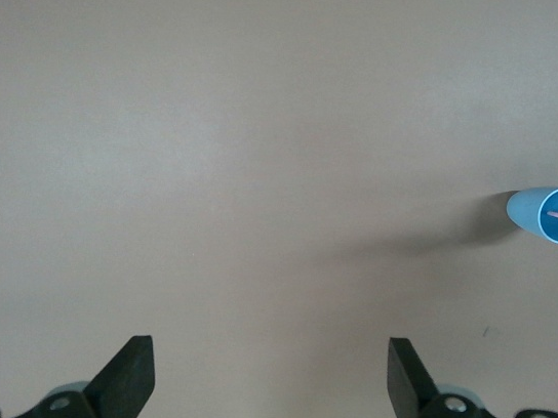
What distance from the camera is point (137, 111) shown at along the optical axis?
0.614 m

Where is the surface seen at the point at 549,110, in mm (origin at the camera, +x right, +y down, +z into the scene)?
(419, -154, 595)

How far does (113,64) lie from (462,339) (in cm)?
70.4

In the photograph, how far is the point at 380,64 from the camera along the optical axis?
59.5 cm

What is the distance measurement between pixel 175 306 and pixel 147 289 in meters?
0.054

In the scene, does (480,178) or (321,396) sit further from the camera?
(321,396)

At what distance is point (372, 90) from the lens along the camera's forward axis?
600 millimetres

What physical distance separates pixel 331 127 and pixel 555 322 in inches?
19.30

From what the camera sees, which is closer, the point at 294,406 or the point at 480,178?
the point at 480,178

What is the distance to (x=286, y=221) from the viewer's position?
2.057 ft

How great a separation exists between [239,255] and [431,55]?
0.426m

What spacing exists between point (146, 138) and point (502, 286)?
61.4cm

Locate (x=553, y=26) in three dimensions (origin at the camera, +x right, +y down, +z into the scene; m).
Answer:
(0.415, -0.277, 0.580)

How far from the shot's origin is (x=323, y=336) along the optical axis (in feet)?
2.122

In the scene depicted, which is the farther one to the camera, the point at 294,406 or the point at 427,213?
the point at 294,406

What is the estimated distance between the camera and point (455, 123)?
0.602 meters

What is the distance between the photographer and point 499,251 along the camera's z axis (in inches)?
24.50

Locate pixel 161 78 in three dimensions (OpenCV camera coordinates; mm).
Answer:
(-177, -198, 607)

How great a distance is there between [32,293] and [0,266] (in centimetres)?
6.5

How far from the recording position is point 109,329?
65.6cm

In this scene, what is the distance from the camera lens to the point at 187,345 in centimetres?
65.5
